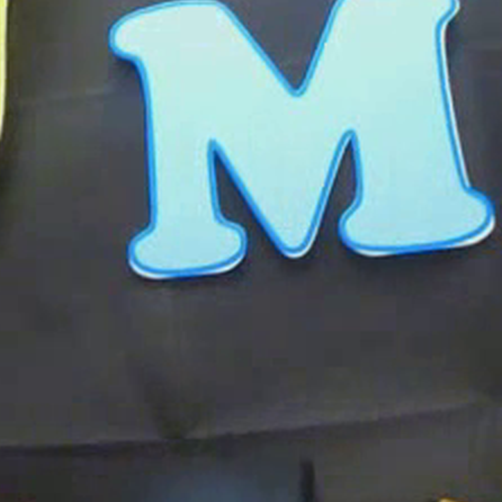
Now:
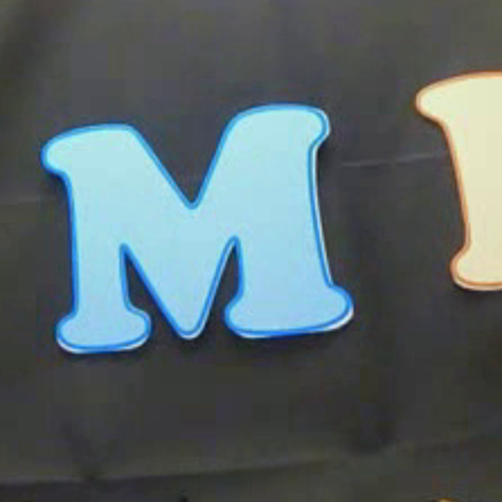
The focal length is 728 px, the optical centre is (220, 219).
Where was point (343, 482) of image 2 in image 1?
[484, 434]
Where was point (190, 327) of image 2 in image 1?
[296, 243]
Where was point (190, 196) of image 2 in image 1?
[293, 82]
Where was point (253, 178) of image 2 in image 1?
[369, 60]
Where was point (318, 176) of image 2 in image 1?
[448, 58]
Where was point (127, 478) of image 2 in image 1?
[219, 436]
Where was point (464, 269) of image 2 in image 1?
out of view
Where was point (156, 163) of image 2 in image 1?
[250, 42]
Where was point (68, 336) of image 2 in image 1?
[144, 257]
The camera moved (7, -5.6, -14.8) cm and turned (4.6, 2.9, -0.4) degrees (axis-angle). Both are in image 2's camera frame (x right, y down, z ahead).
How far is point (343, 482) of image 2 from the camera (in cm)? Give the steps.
Same point in image 1: (484, 434)
Lens distortion: too large to triangulate
Depth ≈ 72.6 cm
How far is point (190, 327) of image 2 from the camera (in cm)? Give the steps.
Same point in image 1: (296, 243)
Lens distortion: too large to triangulate
Depth ≈ 77.1 cm
